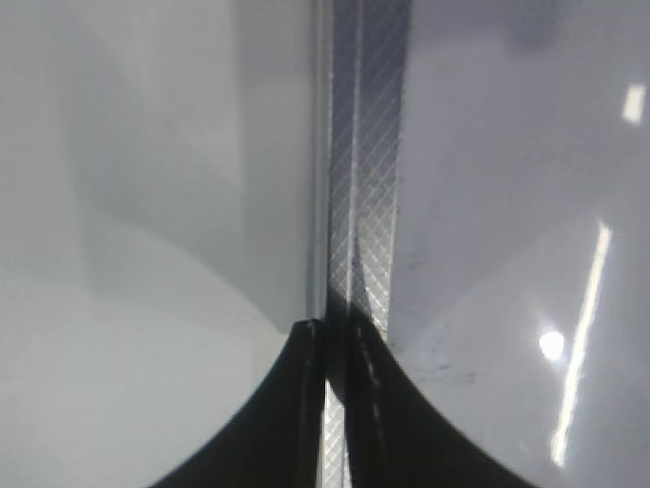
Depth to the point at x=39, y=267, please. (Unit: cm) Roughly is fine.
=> Somewhere near 11 cm.
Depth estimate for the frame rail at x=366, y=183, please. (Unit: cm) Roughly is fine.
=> Roughly 11 cm.
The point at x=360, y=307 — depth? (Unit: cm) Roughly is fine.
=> It's 12 cm away.
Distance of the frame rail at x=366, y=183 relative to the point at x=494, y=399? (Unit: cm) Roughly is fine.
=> 8 cm
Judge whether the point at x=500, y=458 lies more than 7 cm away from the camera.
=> yes
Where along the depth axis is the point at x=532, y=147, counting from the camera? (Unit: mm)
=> The camera is 115 mm from the point at x=532, y=147.
